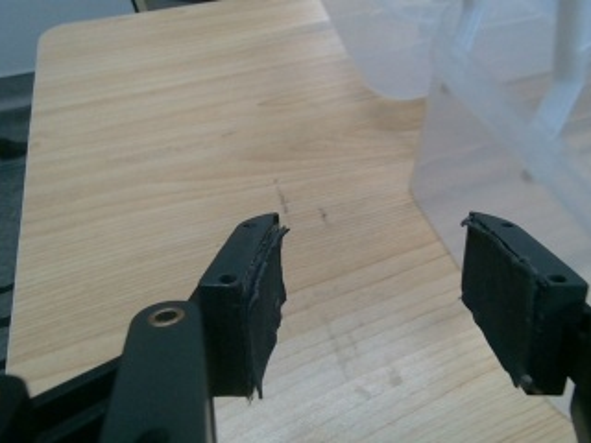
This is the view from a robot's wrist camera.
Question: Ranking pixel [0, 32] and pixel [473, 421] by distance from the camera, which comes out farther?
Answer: Pixel [0, 32]

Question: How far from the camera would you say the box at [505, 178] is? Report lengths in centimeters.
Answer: 16.3 cm

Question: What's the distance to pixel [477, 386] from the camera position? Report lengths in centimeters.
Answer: 17.5 cm

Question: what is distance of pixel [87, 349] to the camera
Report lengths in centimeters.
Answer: 20.1 cm

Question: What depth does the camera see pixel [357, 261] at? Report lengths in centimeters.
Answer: 22.1 cm

